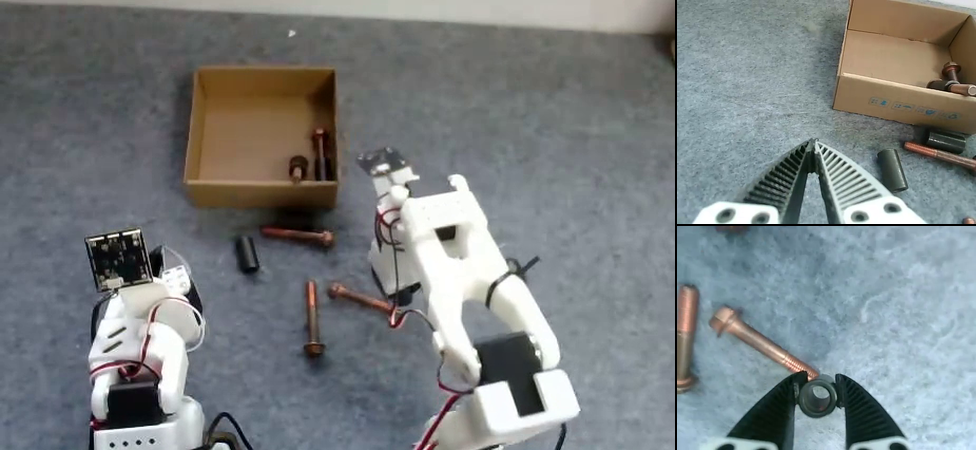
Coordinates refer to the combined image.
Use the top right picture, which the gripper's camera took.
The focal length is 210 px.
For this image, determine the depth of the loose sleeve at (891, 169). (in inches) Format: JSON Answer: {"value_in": 6.9}
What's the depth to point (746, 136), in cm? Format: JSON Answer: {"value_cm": 19.8}
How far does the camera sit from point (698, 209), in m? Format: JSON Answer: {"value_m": 0.161}
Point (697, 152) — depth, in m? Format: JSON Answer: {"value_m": 0.187}
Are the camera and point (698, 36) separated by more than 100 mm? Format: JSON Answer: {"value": true}
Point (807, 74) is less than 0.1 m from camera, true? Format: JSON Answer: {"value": false}
